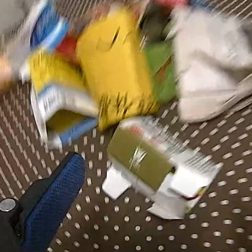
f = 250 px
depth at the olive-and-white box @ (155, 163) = 0.165 meters
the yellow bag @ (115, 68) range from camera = 0.193 meters
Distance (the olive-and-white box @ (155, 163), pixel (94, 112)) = 0.094 meters
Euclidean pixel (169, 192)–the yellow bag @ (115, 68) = 0.102 meters
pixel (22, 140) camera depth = 0.253 meters
